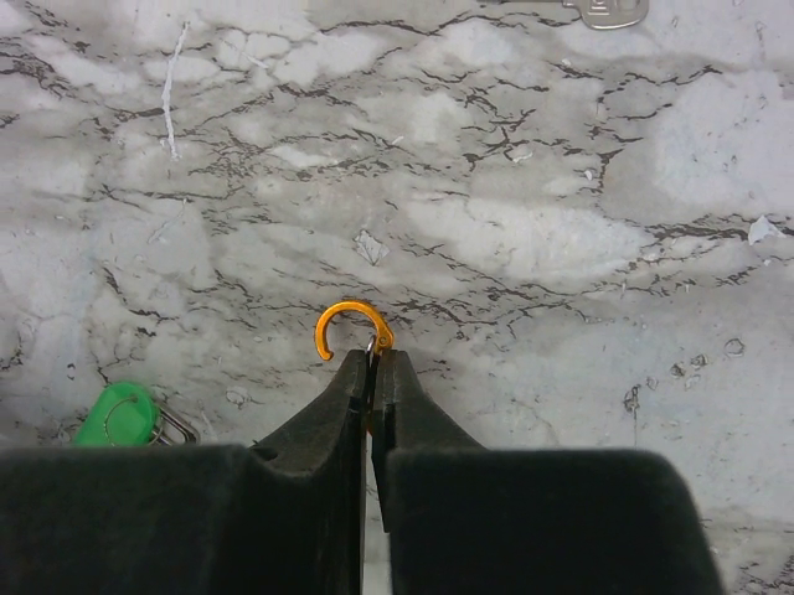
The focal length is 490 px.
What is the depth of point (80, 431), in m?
0.170
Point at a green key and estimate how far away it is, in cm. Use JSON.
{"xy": [122, 418], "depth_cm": 16.4}
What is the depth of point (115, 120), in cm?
16.1
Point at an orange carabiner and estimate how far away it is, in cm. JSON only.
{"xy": [385, 337], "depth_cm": 15.7}
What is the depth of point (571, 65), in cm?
15.0
